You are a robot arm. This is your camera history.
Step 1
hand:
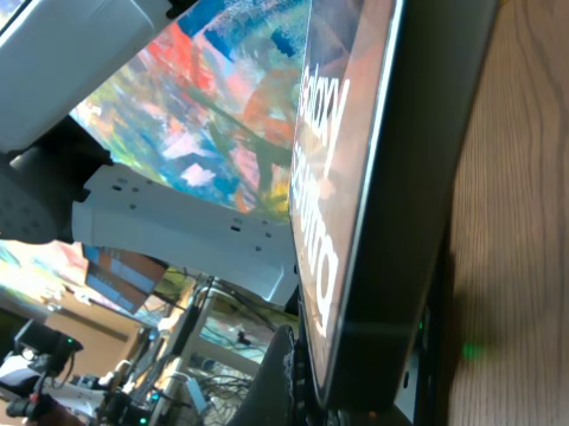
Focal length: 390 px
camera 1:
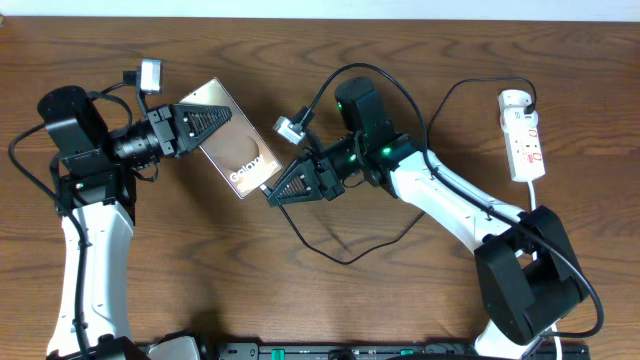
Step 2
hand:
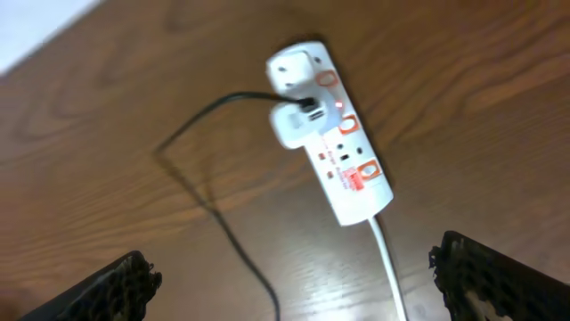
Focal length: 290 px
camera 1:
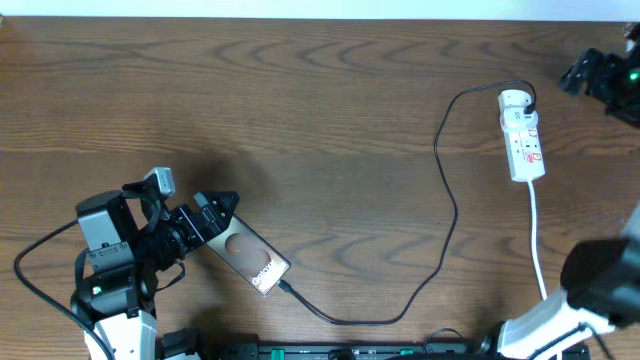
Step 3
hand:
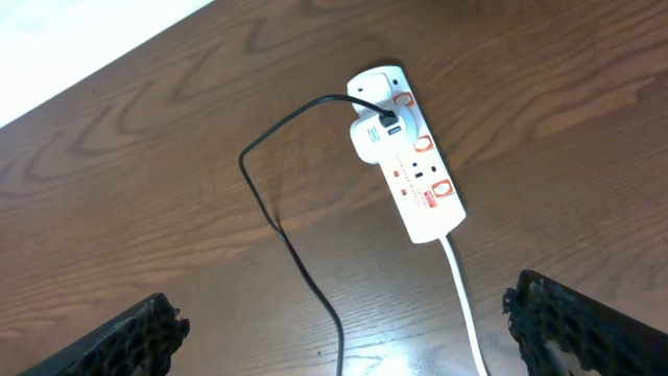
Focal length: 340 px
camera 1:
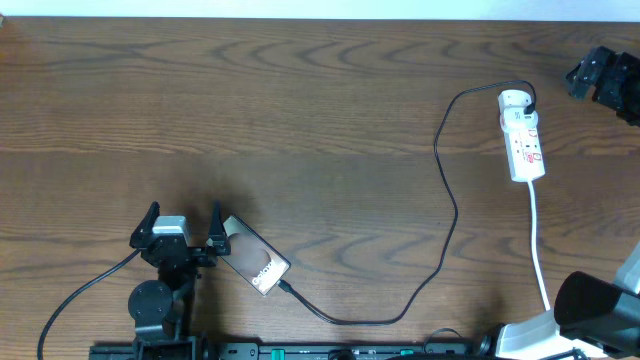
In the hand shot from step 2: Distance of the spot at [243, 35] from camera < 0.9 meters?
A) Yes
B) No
A)
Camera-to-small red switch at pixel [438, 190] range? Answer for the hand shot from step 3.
0.4 meters.
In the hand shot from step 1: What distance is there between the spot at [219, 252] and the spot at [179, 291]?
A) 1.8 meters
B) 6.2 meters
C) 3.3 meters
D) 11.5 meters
A)
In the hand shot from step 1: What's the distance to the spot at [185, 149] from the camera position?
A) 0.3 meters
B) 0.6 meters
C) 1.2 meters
C)
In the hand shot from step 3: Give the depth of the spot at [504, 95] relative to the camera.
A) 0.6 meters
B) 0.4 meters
B)
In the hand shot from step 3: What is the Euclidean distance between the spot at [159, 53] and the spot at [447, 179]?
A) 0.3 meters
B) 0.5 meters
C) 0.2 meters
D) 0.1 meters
B)
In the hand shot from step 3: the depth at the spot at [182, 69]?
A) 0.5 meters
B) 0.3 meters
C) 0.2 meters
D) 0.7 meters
A)
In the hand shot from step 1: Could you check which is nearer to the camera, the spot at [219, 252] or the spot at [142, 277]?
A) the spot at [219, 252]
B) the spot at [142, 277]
A)
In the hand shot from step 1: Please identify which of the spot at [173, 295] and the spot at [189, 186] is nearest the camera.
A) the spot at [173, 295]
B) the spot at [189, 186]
B)
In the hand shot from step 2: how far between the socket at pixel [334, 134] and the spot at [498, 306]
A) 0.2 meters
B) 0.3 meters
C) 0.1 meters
B)
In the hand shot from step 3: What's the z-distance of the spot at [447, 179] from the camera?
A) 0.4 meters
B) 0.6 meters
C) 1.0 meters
A)
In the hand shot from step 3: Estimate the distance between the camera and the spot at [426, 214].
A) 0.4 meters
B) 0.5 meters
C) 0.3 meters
A)
